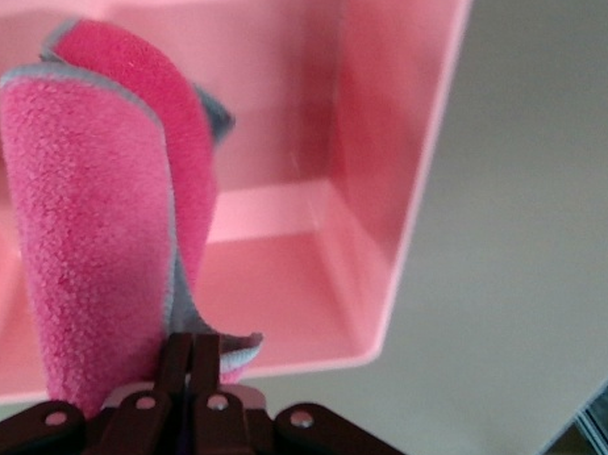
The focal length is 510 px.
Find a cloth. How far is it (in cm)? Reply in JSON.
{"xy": [96, 230], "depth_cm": 17.1}
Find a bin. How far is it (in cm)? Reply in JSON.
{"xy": [425, 59], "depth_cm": 19.6}
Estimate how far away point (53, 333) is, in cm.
16.3
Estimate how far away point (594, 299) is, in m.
0.47
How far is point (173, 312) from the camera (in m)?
0.17
